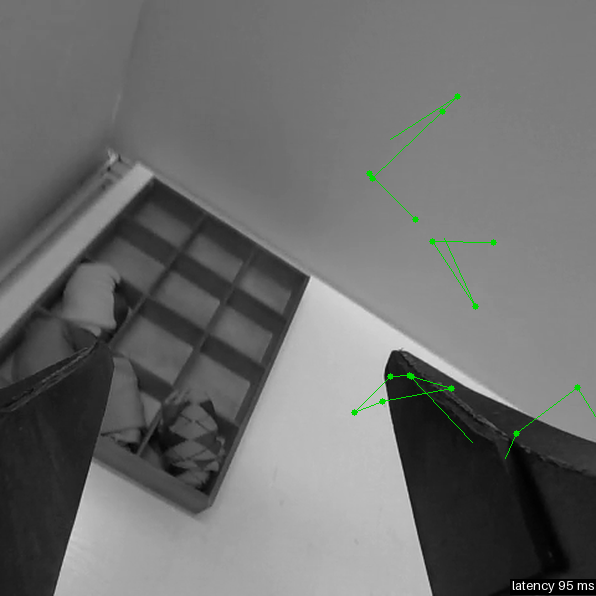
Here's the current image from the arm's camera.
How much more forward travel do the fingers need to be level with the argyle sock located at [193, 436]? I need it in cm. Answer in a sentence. In the gripper's forward direction, the gap from the tips to the argyle sock located at [193, 436] measures 12.0 cm.
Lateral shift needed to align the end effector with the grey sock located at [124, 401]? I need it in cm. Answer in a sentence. The TCP must translate sideways to align with the grey sock located at [124, 401], by 13.5 cm left.
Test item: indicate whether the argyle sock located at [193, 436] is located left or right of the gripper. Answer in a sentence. To bring the tool in line with the argyle sock located at [193, 436], nudge it left.
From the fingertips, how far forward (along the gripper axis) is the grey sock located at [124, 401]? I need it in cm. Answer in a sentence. Counting only the direction the gripper points, the grey sock located at [124, 401] is ahead of the jaw tips by 14.2 cm.
